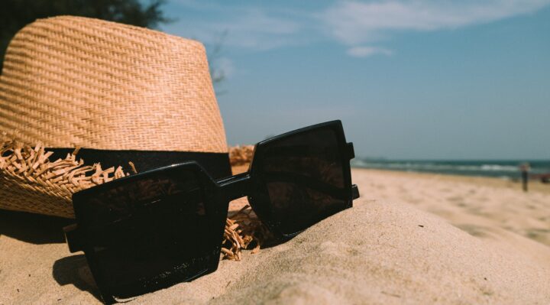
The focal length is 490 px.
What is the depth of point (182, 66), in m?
0.269
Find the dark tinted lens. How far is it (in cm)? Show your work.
Pixel: (148, 233)
Opposite edges: (85, 248), (221, 222)
Apparent span = sqrt((221 - 85)^2 + (248 - 222)^2) = 138 px
Actual span ≈ 6.0 cm
Distance from the camera = focal length * actual span / apparent span = 490 * 6.0 / 138 = 21.3 cm
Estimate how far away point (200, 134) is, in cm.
26.9
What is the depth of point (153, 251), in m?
0.214
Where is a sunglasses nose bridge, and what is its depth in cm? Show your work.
Pixel: (235, 186)
Opposite edges: (221, 193), (250, 179)
Apparent span = sqrt((250 - 221)^2 + (193 - 179)^2) = 32 px
Actual span ≈ 1.5 cm
Distance from the camera = focal length * actual span / apparent span = 490 * 1.5 / 32 = 23.0 cm
